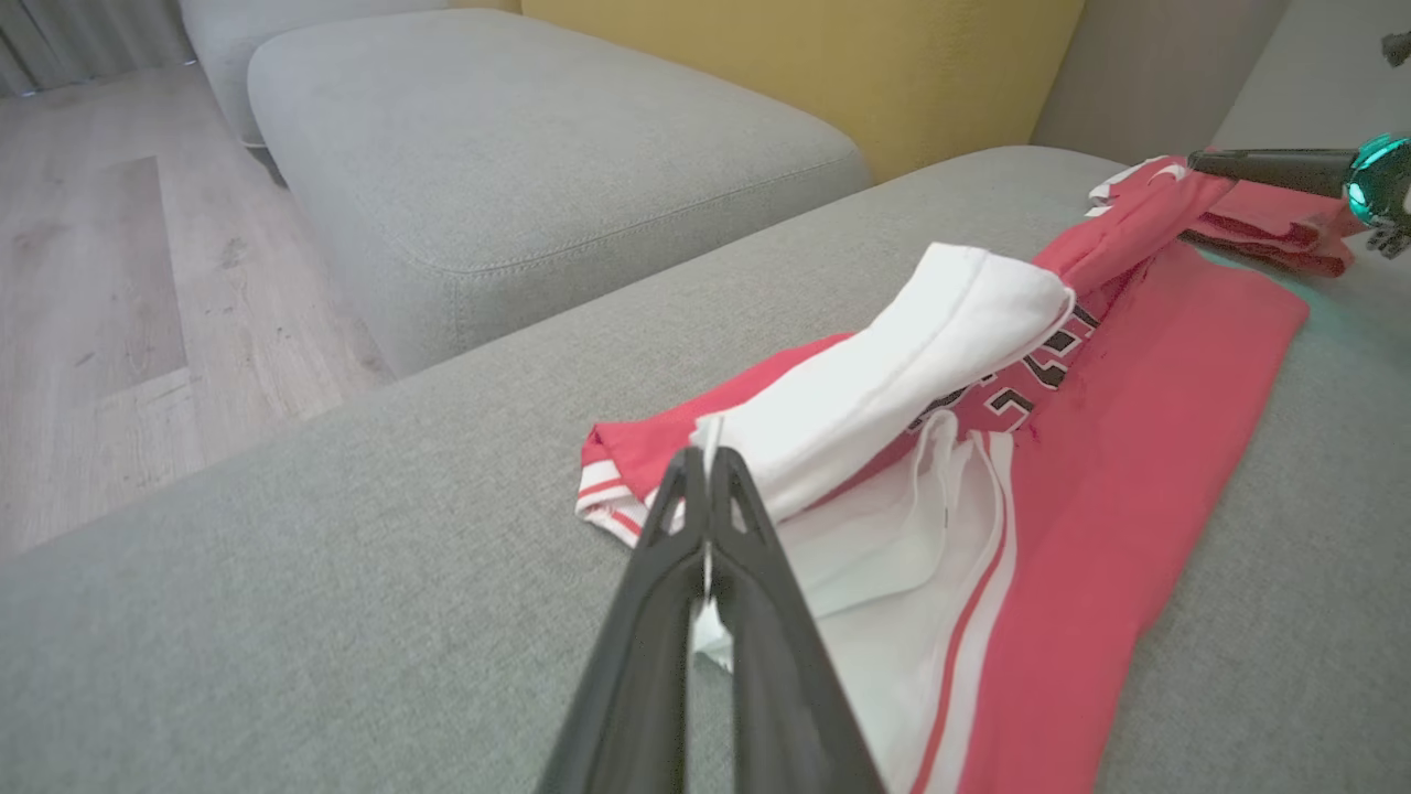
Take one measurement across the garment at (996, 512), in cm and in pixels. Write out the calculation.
True size ≈ 13.0 cm
Endpoints: (888, 309), (1109, 723)
Size in pixels = √((1109 − 888)² + (723 − 309)²) = 469 px
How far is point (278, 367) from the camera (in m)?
0.833
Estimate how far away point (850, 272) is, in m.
0.337
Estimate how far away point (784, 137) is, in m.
0.591
